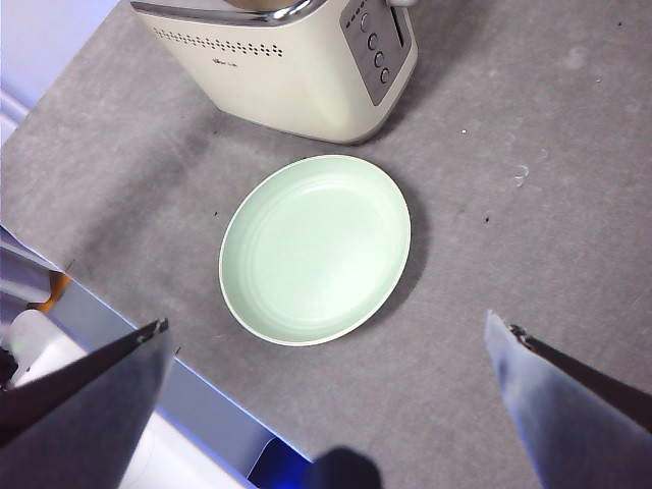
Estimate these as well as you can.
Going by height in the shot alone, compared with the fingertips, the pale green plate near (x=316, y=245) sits higher.
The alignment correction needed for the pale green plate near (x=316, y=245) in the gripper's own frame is 1.7 centimeters to the left and 9.6 centimeters down.
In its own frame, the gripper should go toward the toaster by 1.8 centimeters to the left and 6.9 centimeters up.
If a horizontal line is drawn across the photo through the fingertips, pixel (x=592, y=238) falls above it.
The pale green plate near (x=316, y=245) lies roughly 32.8 centimeters from the fingertips.
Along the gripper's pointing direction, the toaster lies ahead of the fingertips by 29.8 centimeters.
